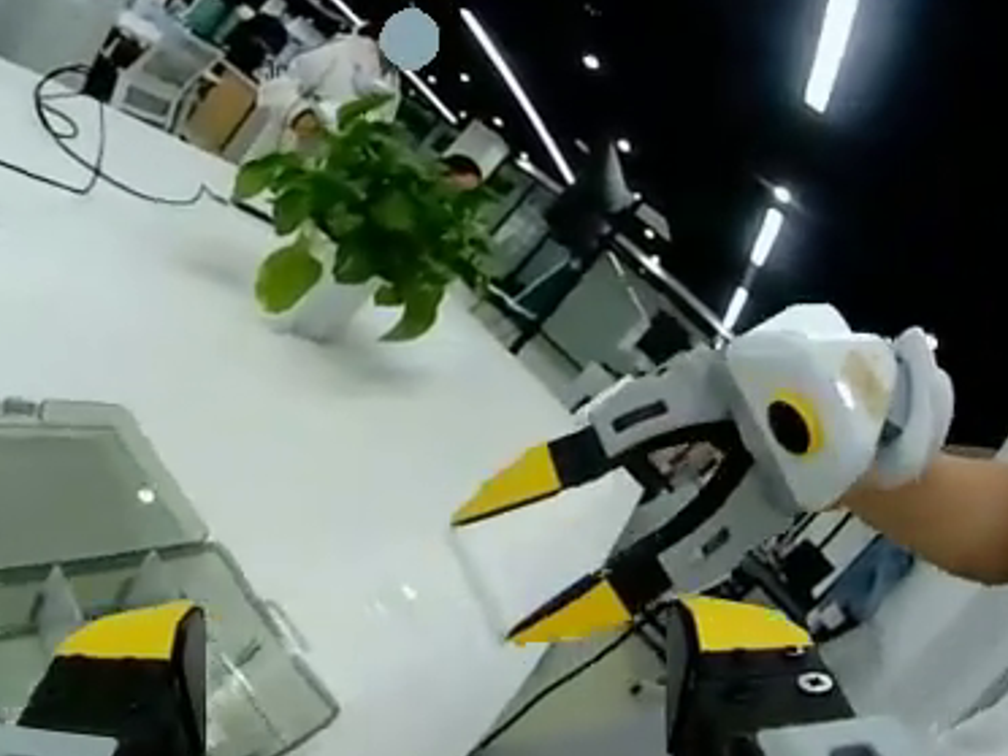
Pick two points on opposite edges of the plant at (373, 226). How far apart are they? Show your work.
Real size: about 26.9 cm
Edges: (258, 294), (446, 184)
Size in pixels = sqrt((446 - 258)^2 + (294 - 184)^2) = 218 px
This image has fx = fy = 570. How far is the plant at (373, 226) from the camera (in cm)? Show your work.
Depth = focal length * real size / size in pixels = 570 * 26.9 / 218 = 70.3 cm
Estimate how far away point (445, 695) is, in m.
0.376
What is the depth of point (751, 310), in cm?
541.0
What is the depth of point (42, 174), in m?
0.545
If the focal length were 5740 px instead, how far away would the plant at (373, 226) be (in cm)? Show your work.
Depth = focal length * real size / size in pixels = 5740 * 26.9 / 218 = 708.3 cm
